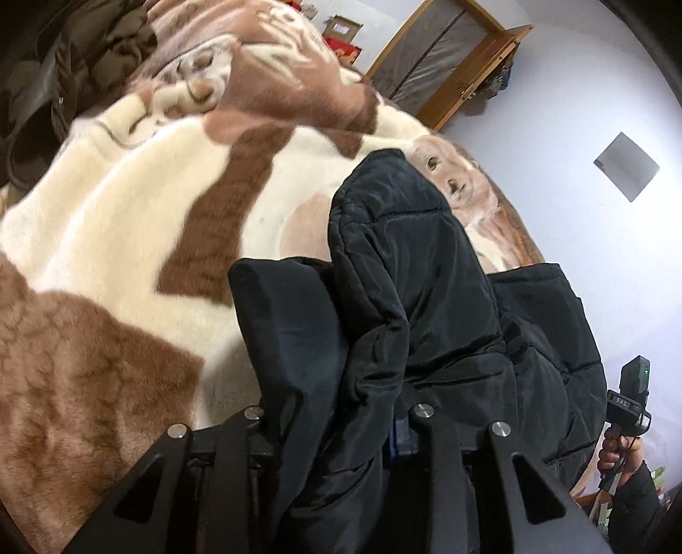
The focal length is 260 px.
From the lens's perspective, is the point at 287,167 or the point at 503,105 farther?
the point at 503,105

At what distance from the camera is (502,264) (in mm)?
531

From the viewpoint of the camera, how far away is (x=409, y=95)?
229.1 centimetres

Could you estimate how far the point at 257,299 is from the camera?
3.84 inches

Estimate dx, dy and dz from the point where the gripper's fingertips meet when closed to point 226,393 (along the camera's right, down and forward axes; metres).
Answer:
(-0.075, 0.034, 0.028)

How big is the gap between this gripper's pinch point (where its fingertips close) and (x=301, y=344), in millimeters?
45

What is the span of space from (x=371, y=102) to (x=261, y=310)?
1.785 ft

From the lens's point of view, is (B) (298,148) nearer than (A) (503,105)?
Yes

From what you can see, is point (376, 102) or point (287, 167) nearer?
point (287, 167)

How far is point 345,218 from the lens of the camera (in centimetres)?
11.7

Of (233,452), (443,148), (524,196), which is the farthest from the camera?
(524,196)

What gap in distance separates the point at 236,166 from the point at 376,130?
1.076 ft

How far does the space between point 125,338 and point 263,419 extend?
0.435 ft

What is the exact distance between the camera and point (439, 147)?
512 mm

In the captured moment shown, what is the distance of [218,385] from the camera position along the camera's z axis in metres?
0.158

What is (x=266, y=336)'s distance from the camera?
0.294 feet

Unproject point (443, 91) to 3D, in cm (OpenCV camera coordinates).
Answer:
(110.2, -208.7, 194.5)

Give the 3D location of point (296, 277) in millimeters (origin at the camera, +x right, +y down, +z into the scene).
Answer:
(-16, -6, 105)

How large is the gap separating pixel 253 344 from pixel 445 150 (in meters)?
0.636

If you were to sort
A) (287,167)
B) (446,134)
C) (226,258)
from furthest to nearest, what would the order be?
1. (446,134)
2. (287,167)
3. (226,258)

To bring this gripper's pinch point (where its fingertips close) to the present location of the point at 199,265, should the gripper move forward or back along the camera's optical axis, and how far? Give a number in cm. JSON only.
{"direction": "forward", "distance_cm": 6.5}

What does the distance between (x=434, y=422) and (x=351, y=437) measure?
2.8cm

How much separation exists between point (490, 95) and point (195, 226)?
2.454m

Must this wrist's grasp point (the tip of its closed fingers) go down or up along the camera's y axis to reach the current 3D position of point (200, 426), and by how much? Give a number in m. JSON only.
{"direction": "down", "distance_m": 0.051}

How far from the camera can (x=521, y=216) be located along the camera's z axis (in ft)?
4.530

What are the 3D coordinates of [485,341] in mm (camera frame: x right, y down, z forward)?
(96, 31, 148)

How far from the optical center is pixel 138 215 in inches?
6.98
